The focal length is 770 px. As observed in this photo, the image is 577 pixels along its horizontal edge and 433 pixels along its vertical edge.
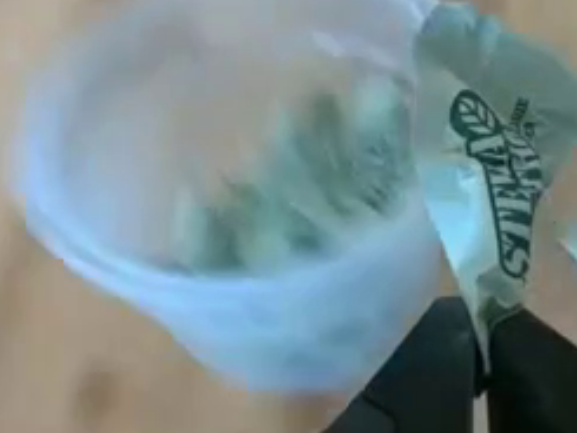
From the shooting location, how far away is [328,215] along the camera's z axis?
0.645ft

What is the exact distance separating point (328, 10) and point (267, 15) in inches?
0.69

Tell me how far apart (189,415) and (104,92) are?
3.68 inches

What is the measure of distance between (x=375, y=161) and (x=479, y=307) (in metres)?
0.11

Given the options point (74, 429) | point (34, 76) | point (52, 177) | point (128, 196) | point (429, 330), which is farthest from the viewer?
point (34, 76)

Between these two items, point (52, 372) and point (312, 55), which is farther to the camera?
point (52, 372)

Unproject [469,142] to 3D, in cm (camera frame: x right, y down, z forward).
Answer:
(2.5, -1.0, 10.3)

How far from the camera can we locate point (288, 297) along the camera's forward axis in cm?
14.7

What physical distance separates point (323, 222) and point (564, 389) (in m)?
0.12

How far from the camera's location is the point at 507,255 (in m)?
0.10

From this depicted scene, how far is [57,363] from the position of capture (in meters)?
0.25

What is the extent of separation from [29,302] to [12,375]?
0.083ft

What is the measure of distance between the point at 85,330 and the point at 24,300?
26mm

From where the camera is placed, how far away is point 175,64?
0.704 ft

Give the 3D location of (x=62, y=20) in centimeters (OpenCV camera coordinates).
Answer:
(-9.5, -8.5, 34.5)

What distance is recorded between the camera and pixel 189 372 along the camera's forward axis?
23.4 centimetres

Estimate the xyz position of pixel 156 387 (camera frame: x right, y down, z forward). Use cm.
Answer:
(-3.8, 5.0, 23.4)

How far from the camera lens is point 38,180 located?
0.17 m

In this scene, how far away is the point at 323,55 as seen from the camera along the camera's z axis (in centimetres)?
22.0

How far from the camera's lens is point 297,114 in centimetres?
23.0

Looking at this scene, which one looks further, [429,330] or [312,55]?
[312,55]

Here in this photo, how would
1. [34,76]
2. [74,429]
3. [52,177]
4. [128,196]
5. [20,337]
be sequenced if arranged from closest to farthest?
[52,177] < [128,196] < [74,429] < [20,337] < [34,76]

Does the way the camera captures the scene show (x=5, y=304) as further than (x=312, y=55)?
Yes
